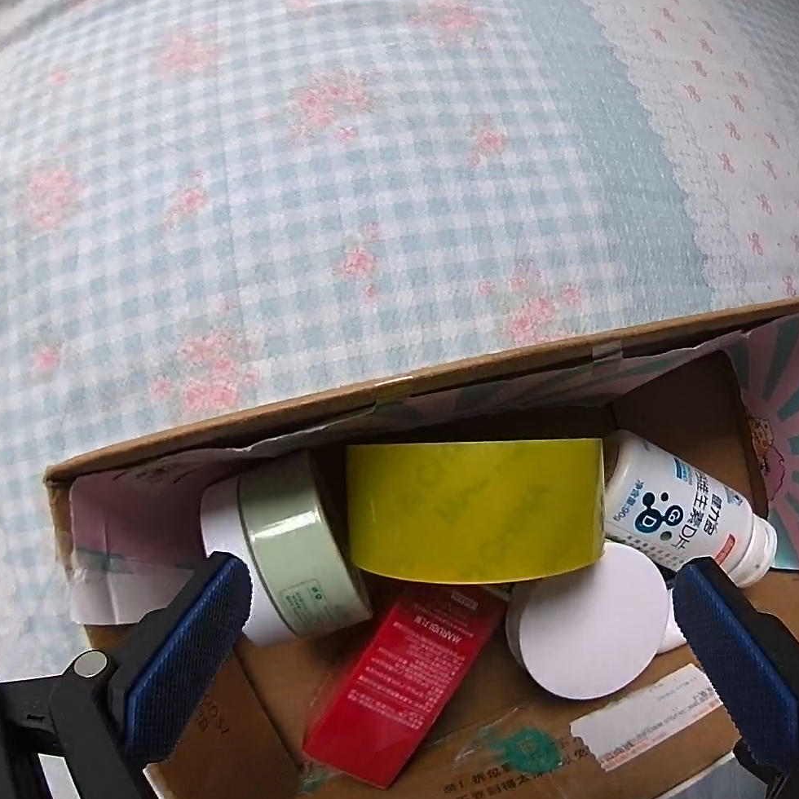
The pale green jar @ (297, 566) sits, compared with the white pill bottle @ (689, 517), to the left in the photo.
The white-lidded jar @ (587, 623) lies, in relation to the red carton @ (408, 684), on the right side of it in the image.
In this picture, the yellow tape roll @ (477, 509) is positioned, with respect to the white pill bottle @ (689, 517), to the left.
